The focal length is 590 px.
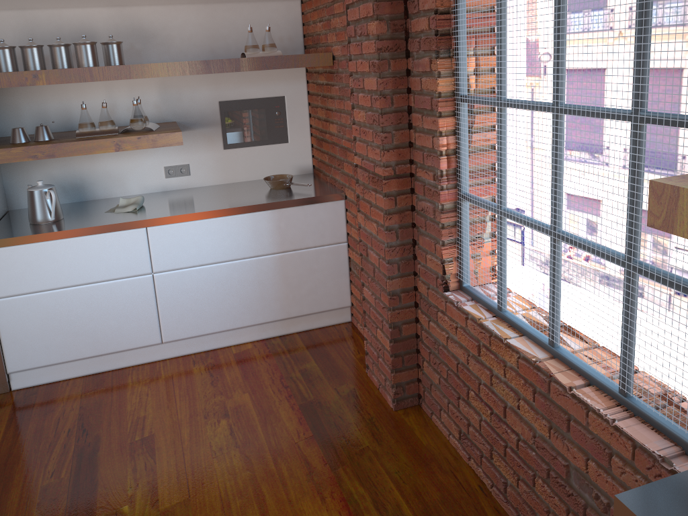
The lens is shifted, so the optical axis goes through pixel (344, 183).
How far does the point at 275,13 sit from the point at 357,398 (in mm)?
2515

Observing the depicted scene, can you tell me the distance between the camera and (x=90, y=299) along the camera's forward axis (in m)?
3.28

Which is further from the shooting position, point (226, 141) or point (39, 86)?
point (226, 141)

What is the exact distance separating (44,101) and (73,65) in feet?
1.58

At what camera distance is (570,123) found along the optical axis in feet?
19.9

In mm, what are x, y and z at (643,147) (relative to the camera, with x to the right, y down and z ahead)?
(731, -88, 1443)

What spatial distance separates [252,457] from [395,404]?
2.34 feet

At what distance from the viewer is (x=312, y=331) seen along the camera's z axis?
147 inches

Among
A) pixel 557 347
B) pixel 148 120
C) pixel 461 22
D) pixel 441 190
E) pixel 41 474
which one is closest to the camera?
pixel 557 347

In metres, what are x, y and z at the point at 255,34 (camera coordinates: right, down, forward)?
(-0.60, -1.01, 3.99)

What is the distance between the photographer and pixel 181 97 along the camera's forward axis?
391 cm

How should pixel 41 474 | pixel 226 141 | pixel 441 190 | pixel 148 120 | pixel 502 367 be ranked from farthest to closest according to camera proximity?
pixel 226 141 > pixel 148 120 > pixel 41 474 > pixel 441 190 > pixel 502 367

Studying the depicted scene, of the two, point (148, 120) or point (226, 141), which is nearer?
point (148, 120)

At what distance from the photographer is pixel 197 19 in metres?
3.85

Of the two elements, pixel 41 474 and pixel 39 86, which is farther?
pixel 39 86

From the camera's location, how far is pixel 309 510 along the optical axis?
2269 mm

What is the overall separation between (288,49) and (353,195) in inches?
48.6

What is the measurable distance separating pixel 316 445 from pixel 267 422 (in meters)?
0.31

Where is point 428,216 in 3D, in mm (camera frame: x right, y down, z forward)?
(363, 138, 2525)

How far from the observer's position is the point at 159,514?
7.52 ft

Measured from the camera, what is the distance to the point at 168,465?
2572mm

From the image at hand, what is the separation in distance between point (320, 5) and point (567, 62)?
3353 millimetres

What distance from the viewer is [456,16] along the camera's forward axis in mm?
2256
